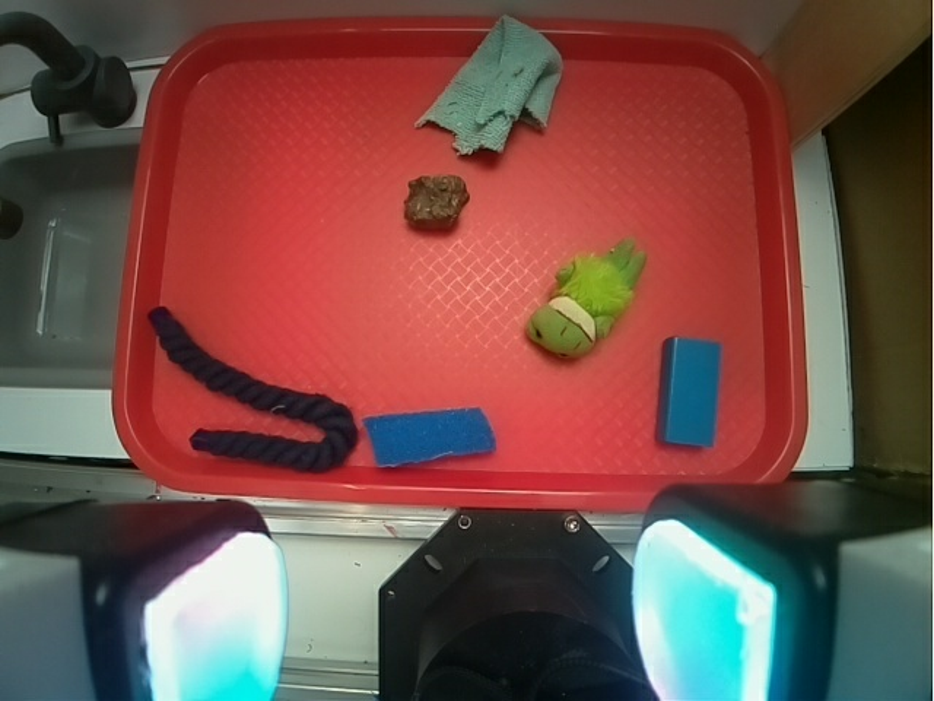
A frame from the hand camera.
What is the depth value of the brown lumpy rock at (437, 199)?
0.286 m
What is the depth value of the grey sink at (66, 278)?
0.305 m
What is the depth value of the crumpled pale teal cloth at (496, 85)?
0.291 m
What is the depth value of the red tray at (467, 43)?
0.303 m
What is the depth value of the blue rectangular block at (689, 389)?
0.277 m
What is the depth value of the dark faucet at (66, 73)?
0.277 m
